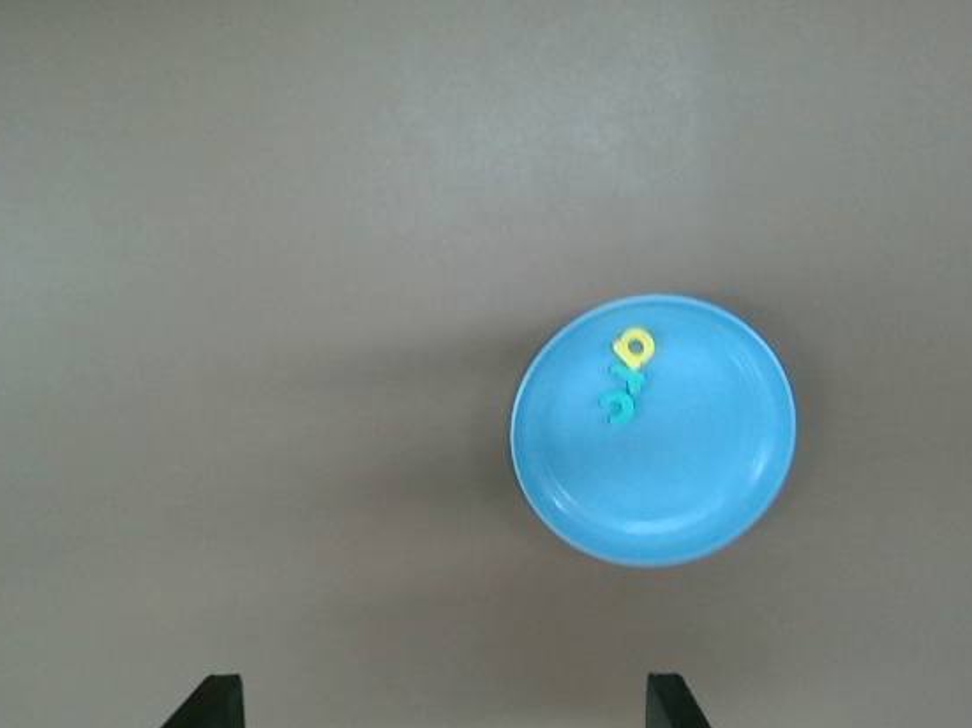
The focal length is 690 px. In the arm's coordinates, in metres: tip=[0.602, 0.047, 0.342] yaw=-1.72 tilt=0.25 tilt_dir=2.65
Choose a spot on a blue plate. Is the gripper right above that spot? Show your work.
Blue plate: at (655, 445)
Spot straight below the gripper: (516, 364)
Offset right in the picture ≈ 0.101 m
Offset up in the picture ≈ -0.058 m
Picture right, in the arm's axes = (cos(yaw), sin(yaw)) = (cos(-1.72), sin(-1.72)) = (-0.149, -0.989)
Picture up, in the arm's axes = (-sin(yaw), cos(yaw)) = (0.989, -0.149)
Move = offset right × picture right + offset up × picture up = 0.101 × (-0.149, -0.989) + (-0.058) × (0.989, -0.149) = (-0.072, -0.091) m
Goal = tip + move = (0.602, 0.047) + (-0.072, -0.091) = (0.530, -0.044) m
Length of the move = √((-0.072)² + (-0.091)²) = 0.116 m
Lined up (within 0.02 m)? 0.116 ≥ 0.02, so no
